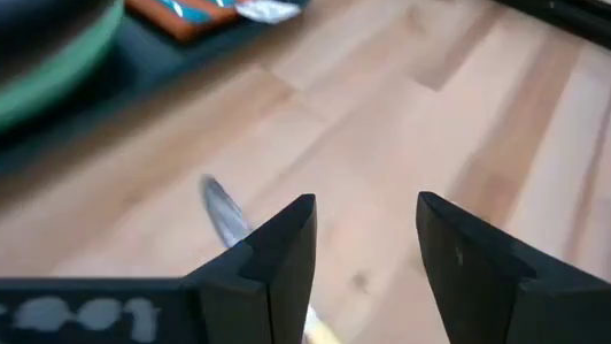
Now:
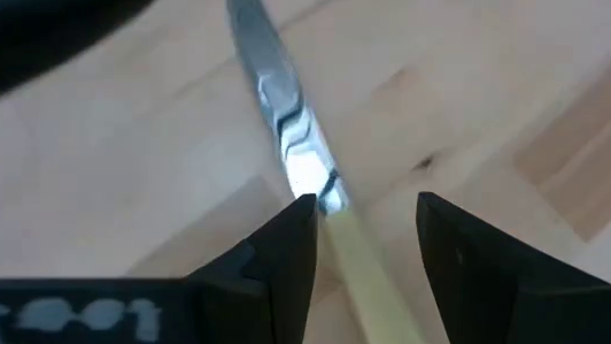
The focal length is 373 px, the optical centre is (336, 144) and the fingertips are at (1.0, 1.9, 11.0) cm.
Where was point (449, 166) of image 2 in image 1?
[374, 282]
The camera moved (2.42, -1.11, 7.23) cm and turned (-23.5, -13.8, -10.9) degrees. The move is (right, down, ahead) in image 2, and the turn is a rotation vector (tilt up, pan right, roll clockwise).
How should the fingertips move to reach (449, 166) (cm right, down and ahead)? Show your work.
In image 1: (374, 282)
Lens distortion: small
Corrected for the turn = (374, 282) rotated by (23.5, 13.8, 10.9) degrees = (451, 139)
Shift in y = 139 - 166 = -27 px
Pixels from centre = 139 - 144 = -5 px
Depth = (focal length × move down - pixels from centre × move ahead) / shift = (373 × (-1.11) - (-5) × 7.23) / (-27) = (-414.03 - (-36.15)) / (-27) = -377.88 / (-27) = 14.0 cm
Right of the camera = (x - centre x) × depth / focal length = (449 - 336) × 14.0 / 373 = 4.2 cm
Down from the camera = (y - centre y) × depth / focal length = (166 - 144) × 14.0 / 373 = 0.8 cm
Offset = (right, down, depth) - fingertips = (4.2, 0.8, 14.0) - (1.0, 1.9, 11.0) = (3.2, -1.1, 3.0) cm
Between the fingers? no
